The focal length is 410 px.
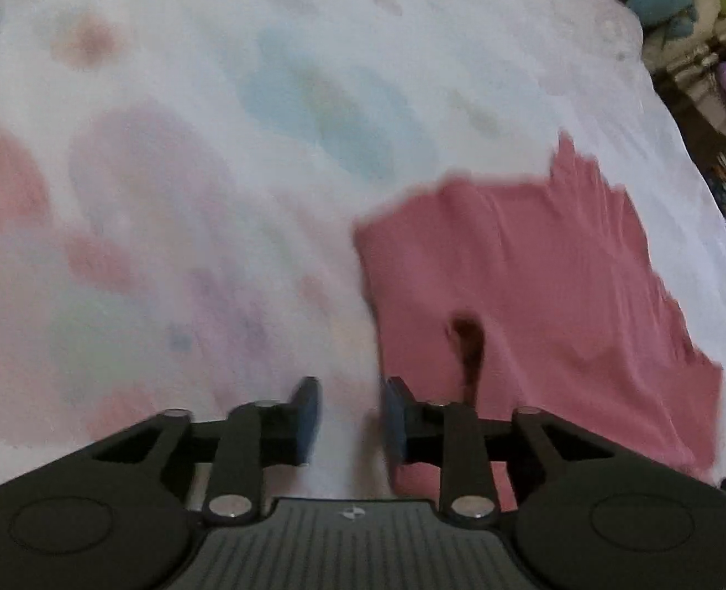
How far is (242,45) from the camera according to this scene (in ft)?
0.85

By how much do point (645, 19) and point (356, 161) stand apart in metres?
1.76

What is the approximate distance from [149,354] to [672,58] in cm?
186.6

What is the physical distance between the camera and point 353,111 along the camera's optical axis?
0.894 ft

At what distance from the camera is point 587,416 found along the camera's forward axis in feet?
0.72

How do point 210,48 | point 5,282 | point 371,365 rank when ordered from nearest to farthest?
point 5,282, point 371,365, point 210,48

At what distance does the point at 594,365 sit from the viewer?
0.25m

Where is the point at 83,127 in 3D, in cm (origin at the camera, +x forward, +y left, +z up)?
(16.0, 14.0, 8.4)

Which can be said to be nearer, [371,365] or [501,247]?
[371,365]

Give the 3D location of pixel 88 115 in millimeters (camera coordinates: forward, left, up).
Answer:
(164, 141, 92)

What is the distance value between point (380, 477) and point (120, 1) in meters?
0.38

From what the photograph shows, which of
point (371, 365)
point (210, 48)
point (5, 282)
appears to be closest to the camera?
point (5, 282)

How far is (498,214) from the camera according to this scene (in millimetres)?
268

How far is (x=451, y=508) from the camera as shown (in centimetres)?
6.1

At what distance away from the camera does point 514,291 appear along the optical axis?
0.24 m

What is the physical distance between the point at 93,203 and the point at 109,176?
0.62 inches

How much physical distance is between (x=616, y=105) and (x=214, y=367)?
816 millimetres

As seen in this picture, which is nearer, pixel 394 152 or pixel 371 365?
pixel 371 365

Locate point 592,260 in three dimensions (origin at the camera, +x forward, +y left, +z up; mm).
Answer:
(300, -187, 28)

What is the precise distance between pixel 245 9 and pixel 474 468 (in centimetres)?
37.2

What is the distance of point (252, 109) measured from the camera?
22.9 cm

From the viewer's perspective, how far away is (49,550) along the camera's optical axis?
3.9 centimetres

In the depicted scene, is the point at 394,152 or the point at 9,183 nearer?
the point at 9,183
